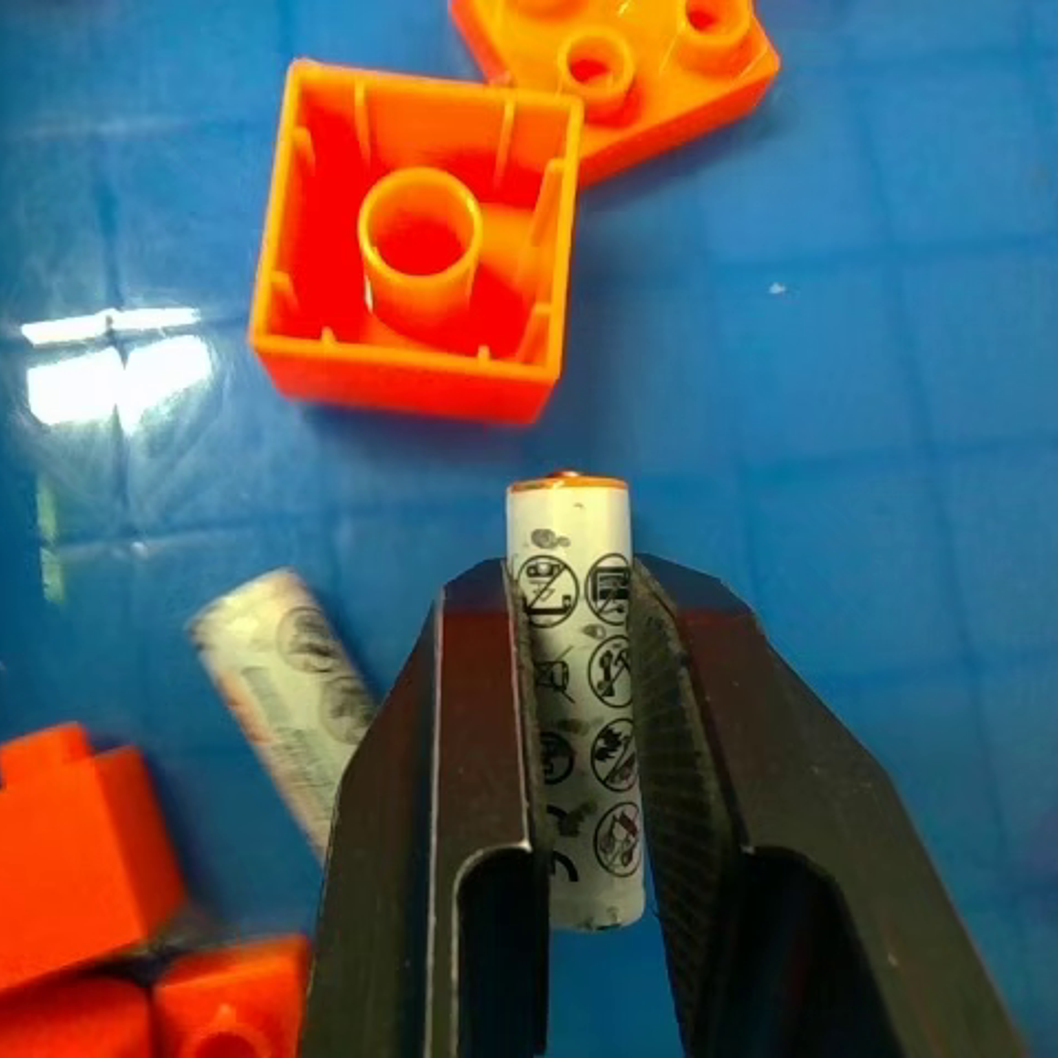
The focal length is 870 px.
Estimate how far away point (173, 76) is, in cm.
12.1
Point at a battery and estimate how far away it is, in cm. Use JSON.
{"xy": [567, 519], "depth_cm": 9.8}
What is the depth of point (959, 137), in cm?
12.4
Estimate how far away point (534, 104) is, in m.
0.099
